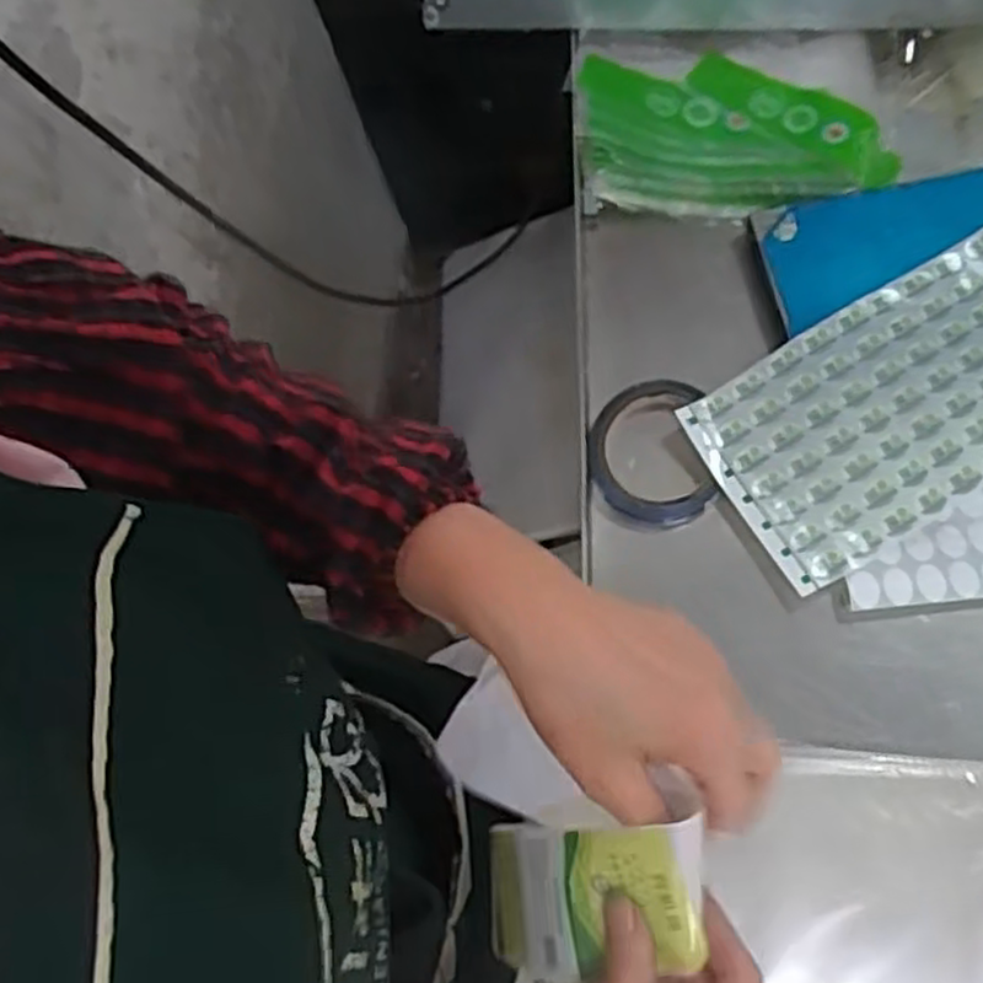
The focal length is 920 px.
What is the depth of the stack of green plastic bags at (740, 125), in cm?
62.8
